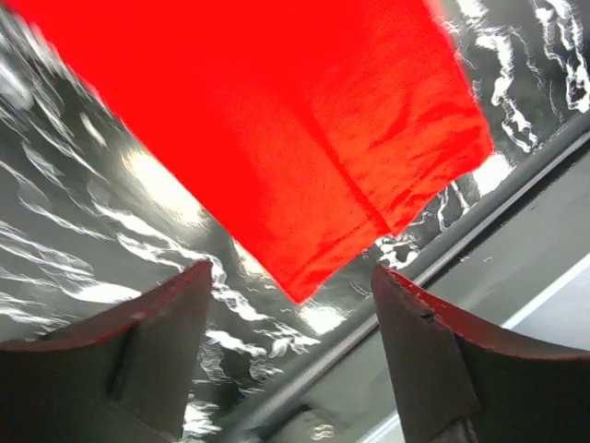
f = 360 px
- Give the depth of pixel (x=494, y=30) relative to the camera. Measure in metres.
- 0.272 metres
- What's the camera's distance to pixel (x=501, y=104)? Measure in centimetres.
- 29.9 centimetres
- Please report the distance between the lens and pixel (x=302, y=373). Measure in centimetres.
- 36.3 centimetres
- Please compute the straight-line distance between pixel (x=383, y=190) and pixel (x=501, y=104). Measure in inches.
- 4.9 inches
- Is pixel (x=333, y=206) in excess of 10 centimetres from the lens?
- Yep
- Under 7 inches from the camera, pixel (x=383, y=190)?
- Nope
